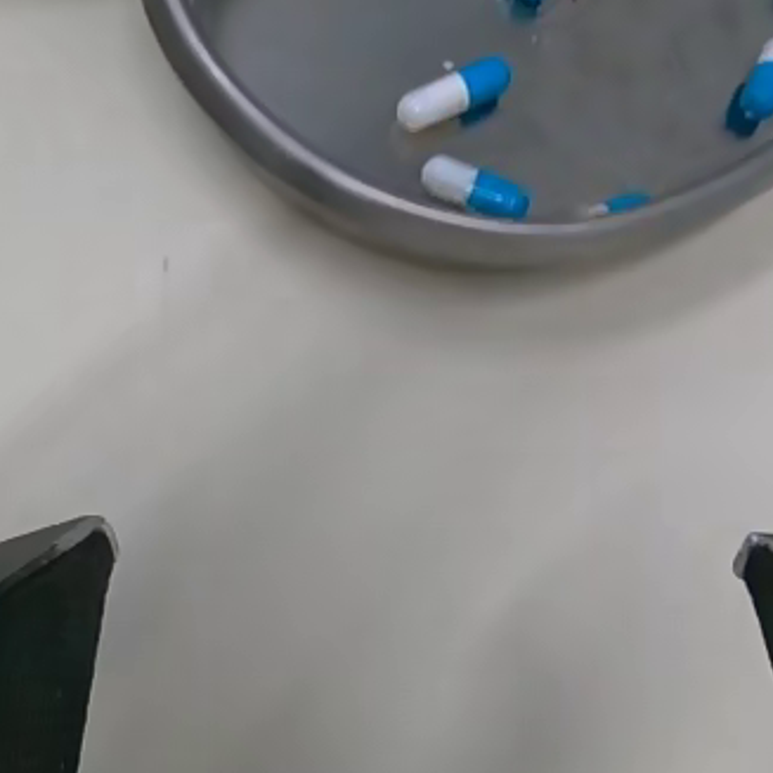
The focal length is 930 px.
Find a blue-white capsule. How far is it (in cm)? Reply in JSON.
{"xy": [452, 180], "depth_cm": 16.7}
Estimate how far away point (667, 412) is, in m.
0.169
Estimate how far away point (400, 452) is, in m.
0.161
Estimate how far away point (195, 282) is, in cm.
16.4
